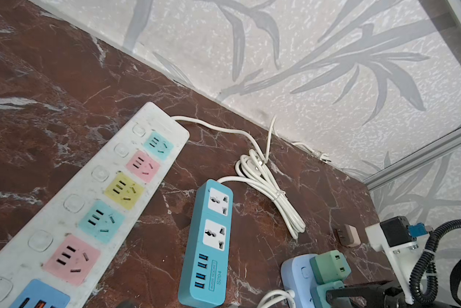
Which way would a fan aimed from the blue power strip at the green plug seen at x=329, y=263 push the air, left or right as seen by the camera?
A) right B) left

A) right

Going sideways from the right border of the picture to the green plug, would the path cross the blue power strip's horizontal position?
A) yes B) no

B) no

